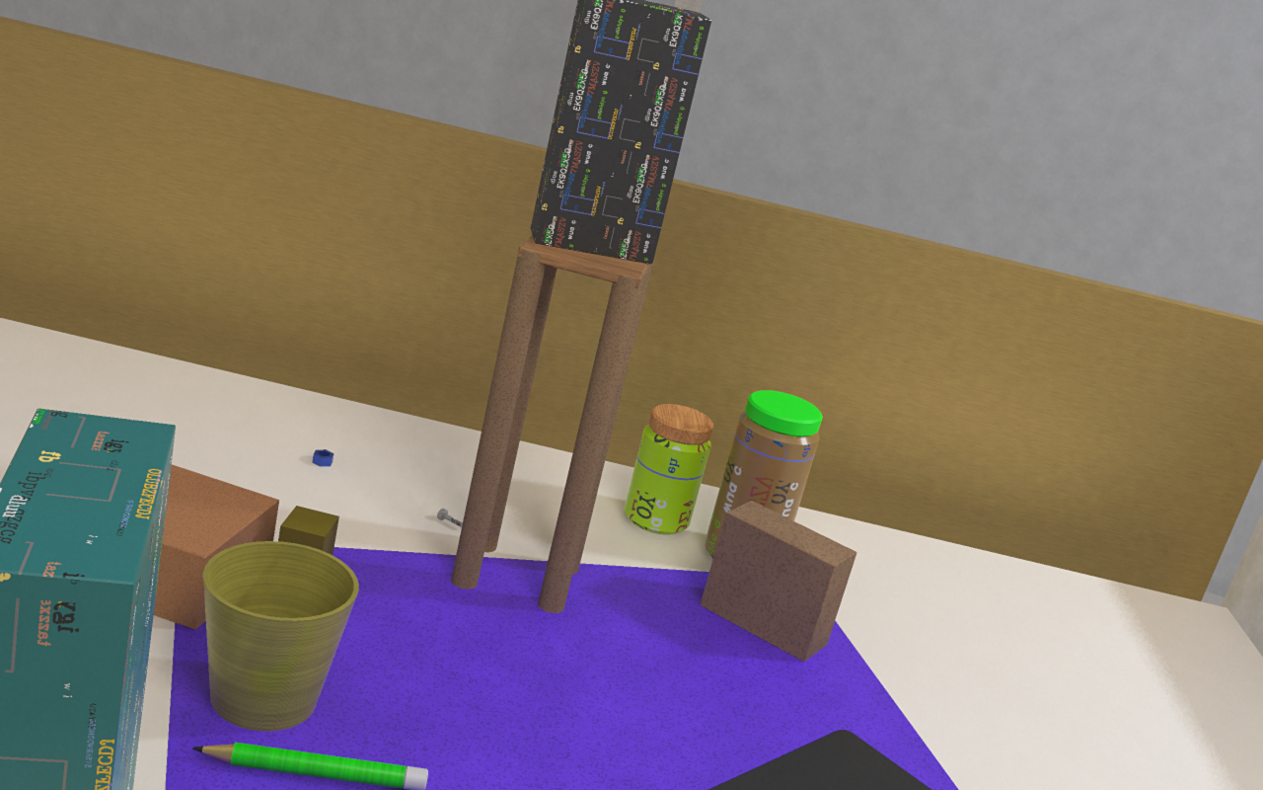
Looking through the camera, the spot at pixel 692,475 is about 115.3 centimeters away.
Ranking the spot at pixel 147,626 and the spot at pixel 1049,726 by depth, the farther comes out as the spot at pixel 1049,726.
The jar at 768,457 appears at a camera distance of 109.6 centimeters.
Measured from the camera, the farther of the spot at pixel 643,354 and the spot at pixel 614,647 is the spot at pixel 643,354.
